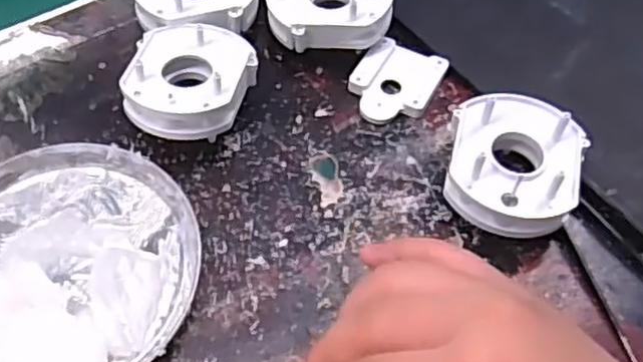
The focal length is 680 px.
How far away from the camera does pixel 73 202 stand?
0.336m

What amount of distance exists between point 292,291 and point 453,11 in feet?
0.657

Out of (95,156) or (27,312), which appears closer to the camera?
(27,312)

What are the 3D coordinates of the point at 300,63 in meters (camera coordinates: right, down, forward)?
(-0.013, -0.069, 0.392)

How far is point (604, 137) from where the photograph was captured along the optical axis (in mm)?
361

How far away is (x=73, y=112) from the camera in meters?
0.366

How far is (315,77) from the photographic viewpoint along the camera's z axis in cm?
38.8

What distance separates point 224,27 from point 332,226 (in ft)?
0.421

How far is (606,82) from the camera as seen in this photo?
1.248ft

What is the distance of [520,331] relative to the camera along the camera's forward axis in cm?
21.5

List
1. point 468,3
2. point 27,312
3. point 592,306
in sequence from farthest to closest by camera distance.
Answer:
point 468,3 → point 592,306 → point 27,312

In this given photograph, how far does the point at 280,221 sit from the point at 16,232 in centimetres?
12.9

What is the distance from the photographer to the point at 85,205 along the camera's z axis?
13.22 inches

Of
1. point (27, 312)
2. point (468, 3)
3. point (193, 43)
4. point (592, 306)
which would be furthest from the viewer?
point (468, 3)

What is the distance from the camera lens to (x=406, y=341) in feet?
0.745

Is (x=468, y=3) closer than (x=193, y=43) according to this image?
No

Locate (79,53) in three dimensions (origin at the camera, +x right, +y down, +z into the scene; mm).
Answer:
(-143, -75, 390)

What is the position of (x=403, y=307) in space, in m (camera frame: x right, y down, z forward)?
(0.026, 0.041, 0.232)

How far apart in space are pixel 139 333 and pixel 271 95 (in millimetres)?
148

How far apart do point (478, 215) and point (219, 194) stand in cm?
12.6

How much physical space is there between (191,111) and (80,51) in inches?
4.30

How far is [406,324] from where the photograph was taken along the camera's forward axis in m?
0.229
